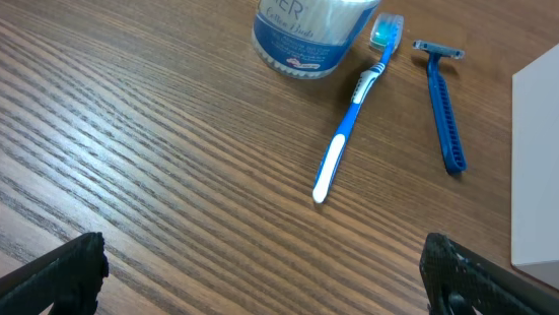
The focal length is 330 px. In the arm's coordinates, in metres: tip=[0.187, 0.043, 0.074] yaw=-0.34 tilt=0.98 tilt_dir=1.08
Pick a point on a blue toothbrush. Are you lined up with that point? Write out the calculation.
Blue toothbrush: pixel (388, 26)
Spot straight below the gripper: (225, 278)
Error right in the image ≈ 0.125 m
Error up in the image ≈ 0.200 m
Image right, in the arm's axes = (cos(yaw), sin(yaw)) = (cos(-0.34), sin(-0.34)) = (0.943, -0.333)
Image up, in the arm's axes = (-sin(yaw), cos(yaw)) = (0.333, 0.943)
Move = error right × image right + error up × image up = 0.125 × (0.943, -0.333) + 0.200 × (0.333, 0.943) = (0.184, 0.147) m
New position = tip + move = (0.187, 0.043) + (0.184, 0.147) = (0.371, 0.190) m
Distance to move = √(0.184² + 0.147²) = 0.236 m
Lined up (within 0.02 m)? 0.236 ≥ 0.02, so no
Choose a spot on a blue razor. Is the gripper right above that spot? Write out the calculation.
Blue razor: pixel (439, 51)
Spot straight below the gripper: (225, 278)
Error right in the image ≈ 0.164 m
Error up in the image ≈ 0.175 m
Image right, in the arm's axes = (cos(yaw), sin(yaw)) = (cos(-0.34), sin(-0.34)) = (0.943, -0.333)
Image up, in the arm's axes = (-sin(yaw), cos(yaw)) = (0.333, 0.943)
Move = error right × image right + error up × image up = 0.164 × (0.943, -0.333) + 0.175 × (0.333, 0.943) = (0.213, 0.110) m
New position = tip + move = (0.187, 0.043) + (0.213, 0.110) = (0.400, 0.153) m
Distance to move = √(0.213² + 0.110²) = 0.240 m
Lined up (within 0.02 m)? 0.240 ≥ 0.02, so no
